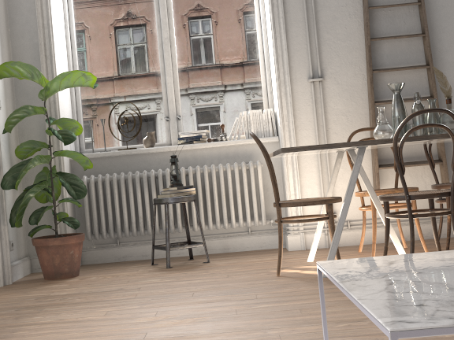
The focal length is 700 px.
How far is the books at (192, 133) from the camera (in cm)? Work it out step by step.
Edge pixels: (178, 133), (209, 133)
Actual size ≈ 27.2 cm
Apparent size = 209 - 178 = 31 px
Depth = focal length · actual size / apparent size = 700 · 27.2 / 31 = 614.2 cm
